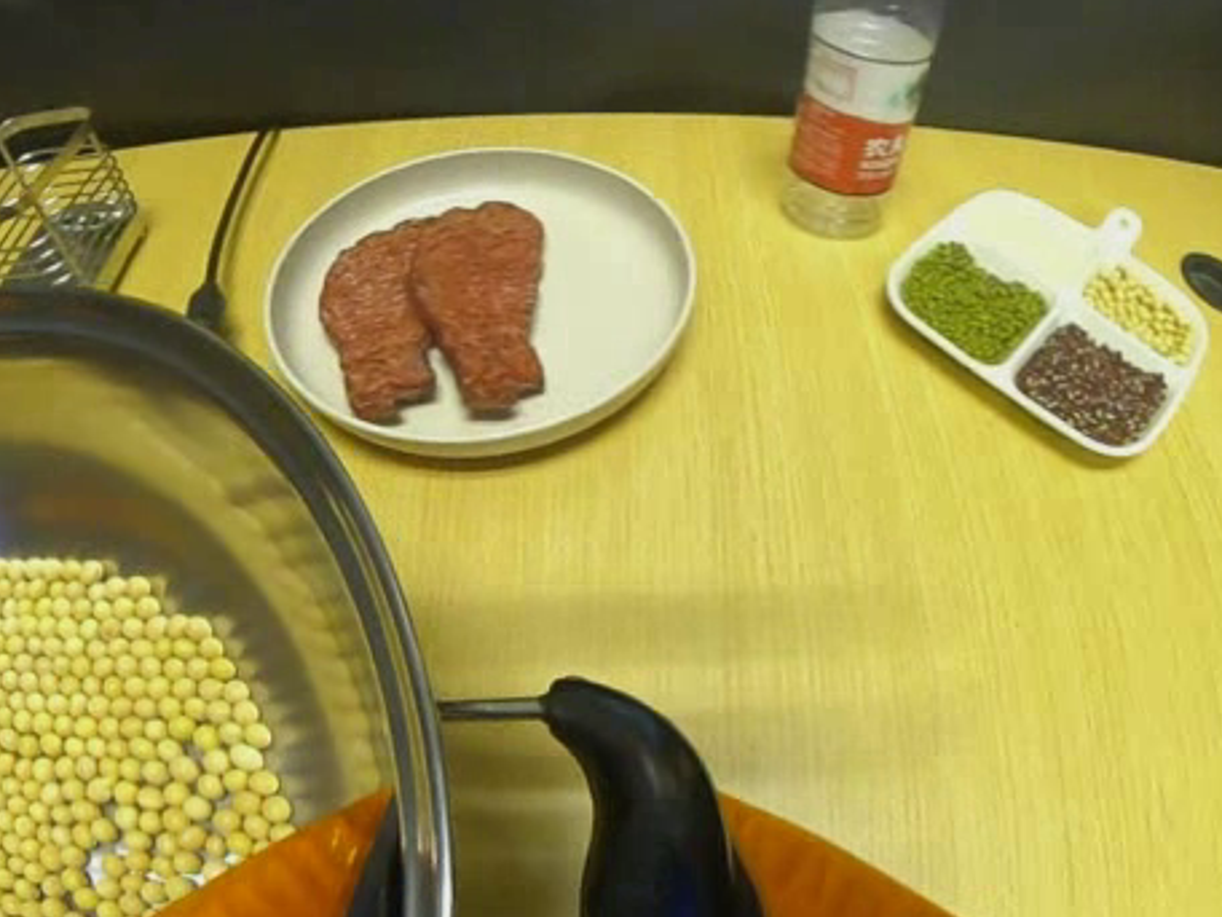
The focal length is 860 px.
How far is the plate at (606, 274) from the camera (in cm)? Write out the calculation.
True span ≈ 21.0 cm
Edge pixels: (263, 302), (695, 302)
Span in pixels = 695 - 263 = 432 px
Distance from the camera = focal length · true span / span in pixels = 860 · 21.0 / 432 = 41.8 cm
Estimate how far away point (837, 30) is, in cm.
34.1
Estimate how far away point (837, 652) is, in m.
0.304
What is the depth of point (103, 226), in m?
0.446
